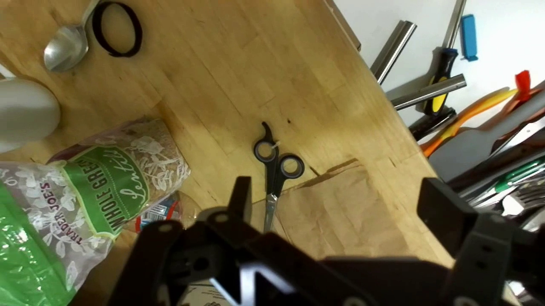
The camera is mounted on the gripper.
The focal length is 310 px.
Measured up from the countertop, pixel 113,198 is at 119 millimeters.
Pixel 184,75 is 0 millimeters above the countertop.
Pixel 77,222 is 152 millimeters above the countertop.
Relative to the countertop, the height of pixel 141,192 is 96 millimeters.
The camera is 324 millimeters above the countertop.
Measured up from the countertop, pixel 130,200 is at 109 millimeters.
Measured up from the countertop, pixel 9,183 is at 177 millimeters.
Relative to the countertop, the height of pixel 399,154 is 0 millimeters.
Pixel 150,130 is 34 millimeters above the countertop.
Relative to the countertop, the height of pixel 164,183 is 59 millimeters.
